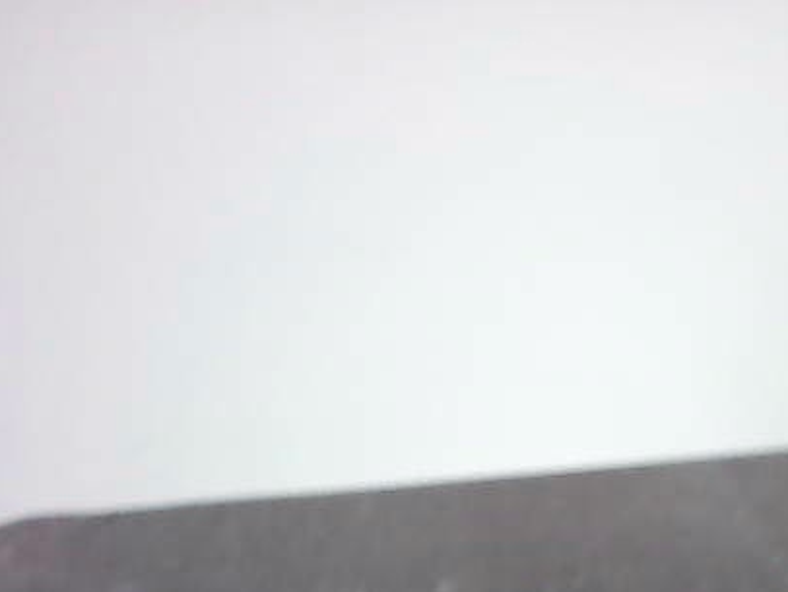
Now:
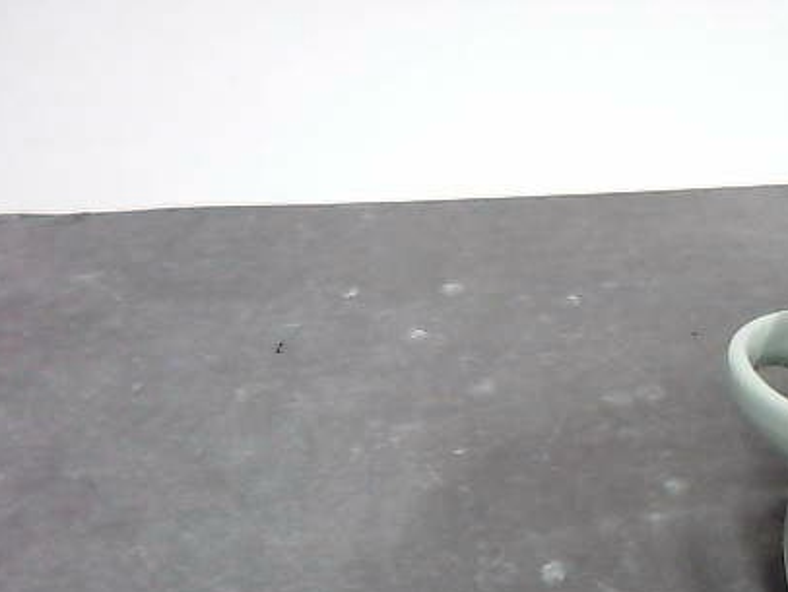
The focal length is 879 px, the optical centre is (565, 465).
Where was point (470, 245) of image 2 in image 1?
[459, 537]
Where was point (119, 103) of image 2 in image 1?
[153, 426]
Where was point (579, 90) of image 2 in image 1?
[547, 391]
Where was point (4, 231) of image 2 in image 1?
[46, 536]
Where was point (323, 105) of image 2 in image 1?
[329, 417]
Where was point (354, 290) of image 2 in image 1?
out of view
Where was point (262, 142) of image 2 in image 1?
[277, 448]
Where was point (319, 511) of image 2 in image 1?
out of view
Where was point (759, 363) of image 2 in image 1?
out of view
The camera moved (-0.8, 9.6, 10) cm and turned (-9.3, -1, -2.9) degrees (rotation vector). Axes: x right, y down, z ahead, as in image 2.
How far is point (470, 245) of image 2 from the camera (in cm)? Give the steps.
Same point in image 1: (459, 537)
Lens distortion: small
With the camera's turn undone = (459, 537) rotated by (9.3, 1, 2.9) degrees = (475, 389)
Shift in y = 389 − 245 = 144 px
Pixels from centre = 389 − 465 = -76 px
Depth = (focal length × move down − pixels from centre × move ahead) ÷ shift = (879 × 9.6 − (-76) × 10) ÷ 144 = (8438.4 − (-760)) ÷ 144 = 9198.4 ÷ 144 = 63.9 cm
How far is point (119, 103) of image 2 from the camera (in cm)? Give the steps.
Same point in image 1: (153, 426)
Lens distortion: small
With the camera's turn undone = (153, 426) rotated by (9.3, 1, 2.9) degrees = (169, 261)
Shift in y = 261 − 103 = 158 px
Pixels from centre = 261 − 465 = -204 px
Depth = (focal length × move down − pixels from centre × move ahead) ÷ shift = (879 × 9.6 − (-204) × 10) ÷ 158 = (8438.4 − (-2040)) ÷ 158 = 10478.4 ÷ 158 = 66.3 cm
